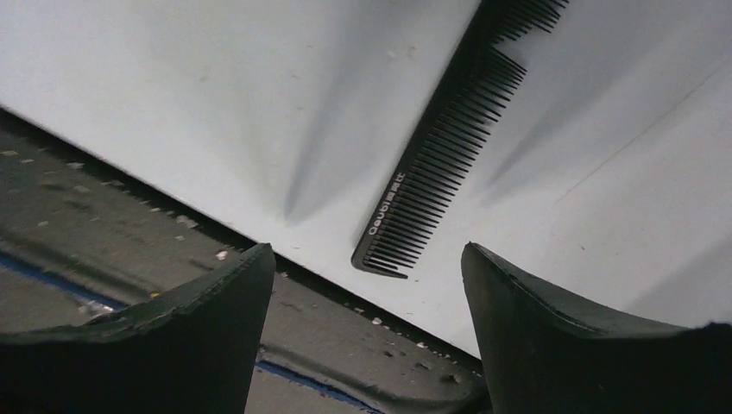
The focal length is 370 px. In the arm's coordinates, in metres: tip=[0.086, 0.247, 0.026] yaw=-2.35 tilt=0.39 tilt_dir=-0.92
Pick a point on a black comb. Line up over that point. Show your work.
Black comb: pixel (483, 77)
Spot straight below the gripper: (365, 229)
Gap right in the image ≈ 0.043 m
Gap up in the image ≈ 0.065 m
Image right, in the arm's axes = (cos(yaw), sin(yaw)) = (cos(-2.35), sin(-2.35)) = (-0.703, -0.711)
Image up, in the arm's axes = (-sin(yaw), cos(yaw)) = (0.711, -0.703)
Move = gap right × image right + gap up × image up = 0.043 × (-0.703, -0.711) + 0.065 × (0.711, -0.703) = (0.016, -0.076) m
New position = tip + move = (0.086, 0.247) + (0.016, -0.076) = (0.102, 0.171) m
Distance to move = √(0.016² + (-0.076)²) = 0.078 m
Lined up already (within 0.02 m)? 0.078 ≥ 0.02, so no
